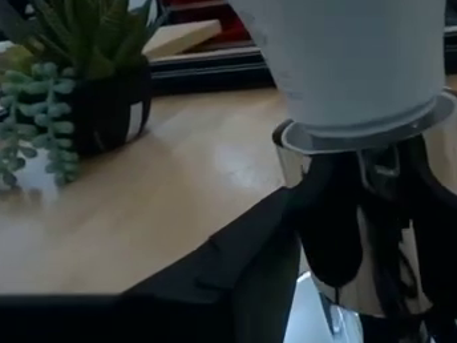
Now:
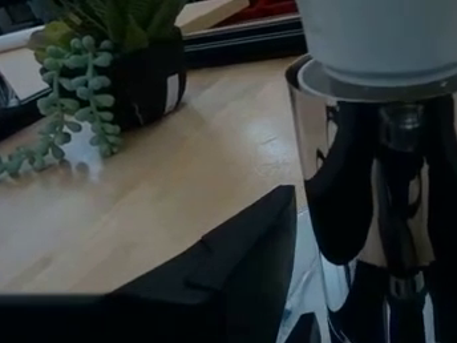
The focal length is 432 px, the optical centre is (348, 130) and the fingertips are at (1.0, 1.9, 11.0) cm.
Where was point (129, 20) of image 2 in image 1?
[94, 50]
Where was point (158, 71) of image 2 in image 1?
[121, 99]
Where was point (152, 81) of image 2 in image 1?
[114, 110]
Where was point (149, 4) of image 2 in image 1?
[116, 34]
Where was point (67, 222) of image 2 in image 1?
[14, 252]
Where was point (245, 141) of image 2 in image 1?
[211, 171]
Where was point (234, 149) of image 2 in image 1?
[200, 179]
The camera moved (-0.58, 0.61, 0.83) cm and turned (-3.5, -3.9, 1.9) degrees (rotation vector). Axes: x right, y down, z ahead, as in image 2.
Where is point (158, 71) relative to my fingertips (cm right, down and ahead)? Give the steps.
Match in image 1: (121, 99)
Lens distortion: small
Without the rotation = (121, 99) rotated by (3.5, 3.9, -1.9) degrees = (155, 81)
Disparity in y = 81 − 71 = 10 px
Pixels from centre = 81 − 130 = -49 px
Depth = (focal length × move down − pixels from centre × move ahead) ÷ disparity = (432 × 0.61 − (-49) × 0.83) ÷ 10 = (263.52 − (-40.67)) ÷ 10 = 304.19 ÷ 10 = 30.4 cm
Right of the camera = (x − centre x) × depth ÷ focal length = (158 − 348) × 30.4 ÷ 432 = -13.4 cm
Down from the camera = (y − centre y) × depth ÷ focal length = (71 − 130) × 30.4 ÷ 432 = -4.2 cm
Offset = (right, down, depth) − fingertips = (-13.4, -4.2, 30.4) − (1.0, 1.9, 11.0) = (-14.4, -6.1, 19.4) cm
Would closing now pinch that exact spot? no
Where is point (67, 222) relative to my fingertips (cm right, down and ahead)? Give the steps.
Match in image 1: (14, 252)
Lens distortion: small
Without the rotation = (14, 252) rotated by (3.5, 3.9, -1.9) degrees = (67, 229)
Disparity in y = 229 − 222 = 7 px, too small to triangulate
Depth ≈ 21.9 cm
Right of the camera ≈ -14.5 cm
Down from the camera ≈ 4.7 cm
Offset = (right, down, depth) − fingertips = (-14.5, 4.7, 21.9) − (1.0, 1.9, 11.0) = (-15.5, 2.8, 10.9) cm
Would closing now pinch that exact spot? no
